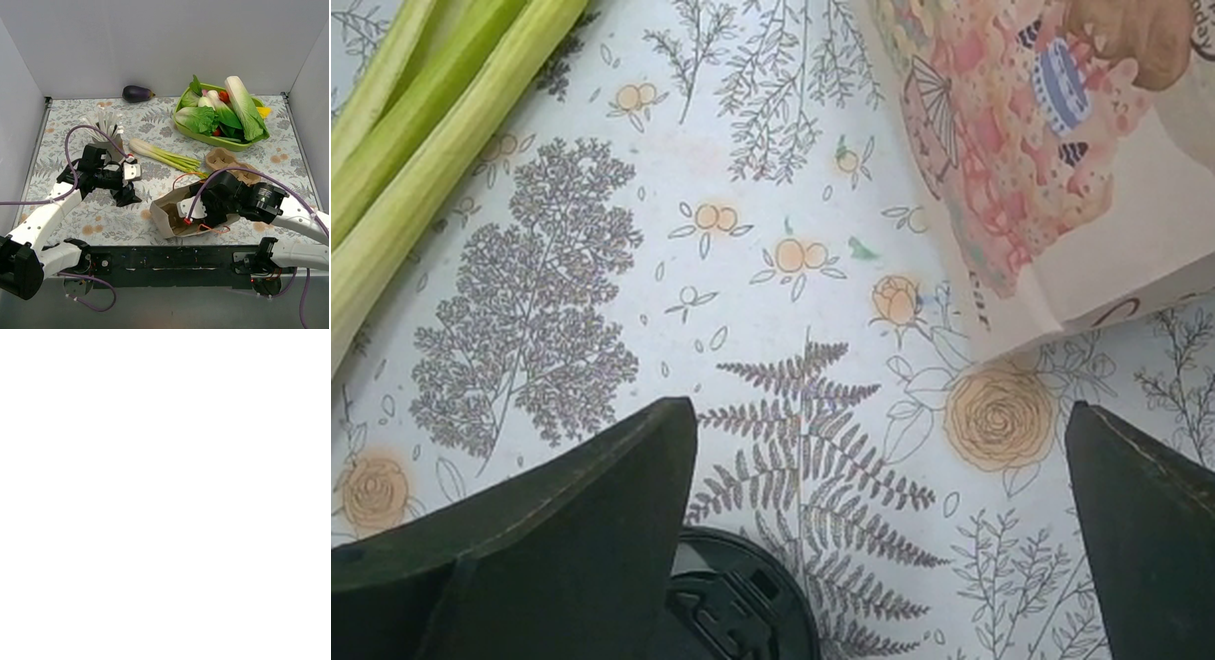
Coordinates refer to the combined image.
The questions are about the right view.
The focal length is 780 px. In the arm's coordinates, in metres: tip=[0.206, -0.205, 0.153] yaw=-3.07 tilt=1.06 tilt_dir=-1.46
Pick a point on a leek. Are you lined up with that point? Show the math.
Leek: pixel (431, 143)
Going straight down, the gripper lands at: (912, 444)
Offset right in the picture ≈ -0.178 m
Offset up in the picture ≈ 0.110 m
Picture right, in the arm's axes = (cos(yaw), sin(yaw)) = (cos(-3.07), sin(-3.07)) = (-0.997, -0.072)
Picture up, in the arm's axes = (-sin(yaw), cos(yaw)) = (0.072, -0.997)
Move = offset right · picture right + offset up · picture up = -0.178 · (-0.997, -0.072) + 0.110 · (0.072, -0.997) = (0.185, -0.097) m
Target = tip + move = (0.206, -0.205) + (0.185, -0.097) = (0.391, -0.302) m
Length of the move = √(0.185² + (-0.097)²) = 0.209 m
Lined up (within 0.02 m)? 0.209 ≥ 0.02, so no
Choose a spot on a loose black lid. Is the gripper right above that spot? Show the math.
Loose black lid: pixel (721, 656)
Going straight down, the gripper lands at: (912, 444)
Offset right in the picture ≈ -0.065 m
Offset up in the picture ≈ -0.074 m
Picture right, in the arm's axes = (cos(yaw), sin(yaw)) = (cos(-3.07), sin(-3.07)) = (-0.997, -0.072)
Picture up, in the arm's axes = (-sin(yaw), cos(yaw)) = (0.072, -0.997)
Move = offset right · picture right + offset up · picture up = -0.065 · (-0.997, -0.072) + (-0.074) · (0.072, -0.997) = (0.059, 0.078) m
Target = tip + move = (0.206, -0.205) + (0.059, 0.078) = (0.265, -0.127) m
Length of the move = √(0.059² + 0.078²) = 0.098 m
Lined up (within 0.02 m)? 0.098 ≥ 0.02, so no
